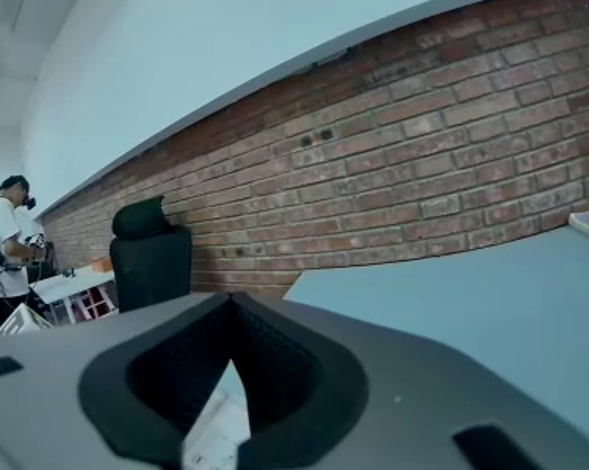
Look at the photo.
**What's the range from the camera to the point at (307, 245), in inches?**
34 inches

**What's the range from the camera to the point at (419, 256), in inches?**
29 inches

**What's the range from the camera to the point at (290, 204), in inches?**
33 inches

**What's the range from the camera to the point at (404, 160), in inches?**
26 inches

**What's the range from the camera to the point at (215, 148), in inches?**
35 inches

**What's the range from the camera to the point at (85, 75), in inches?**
36 inches

